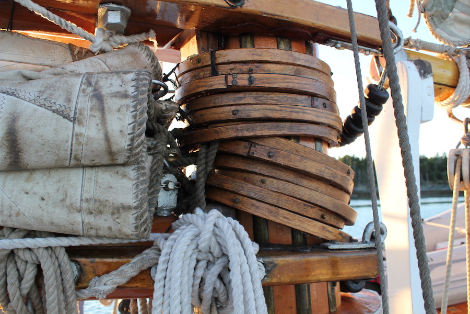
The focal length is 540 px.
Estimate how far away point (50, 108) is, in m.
0.946
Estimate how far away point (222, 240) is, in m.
0.986
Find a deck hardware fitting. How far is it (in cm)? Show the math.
Position in the image: (113, 17)
Edges: (97, 13), (127, 20)
Size in the image = sqrt((127 - 97)^2 + (20 - 13)^2) = 31 px
Real size ≈ 6.7 cm
Depth = focal length * real size / size in the image = 540 * 6.7 / 31 = 116.7 cm
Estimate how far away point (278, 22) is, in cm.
124.8
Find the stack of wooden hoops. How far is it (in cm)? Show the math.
Position in the image: (263, 135)
Edges: (211, 52), (343, 240)
Size in the image = sqrt((343 - 211)^2 + (240 - 52)^2) = 230 px
Real size ≈ 51.1 cm
Depth = focal length * real size / size in the image = 540 * 51.1 / 230 = 120.0 cm
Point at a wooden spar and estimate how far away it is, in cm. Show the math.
Position in the image: (271, 260)
Edges: (69, 256), (376, 264)
Size in the image = sqrt((376 - 69)^2 + (264 - 256)^2) = 307 px
Real size ≈ 60.8 cm
Depth = focal length * real size / size in the image = 540 * 60.8 / 307 = 106.9 cm
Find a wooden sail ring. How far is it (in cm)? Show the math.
Position in the image: (260, 131)
Edges: (178, 137), (337, 130)
Size in the image = sqrt((337 - 178)^2 + (137 - 130)^2) = 159 px
Real size ≈ 35.2 cm
Depth = focal length * real size / size in the image = 540 * 35.2 / 159 = 119.5 cm
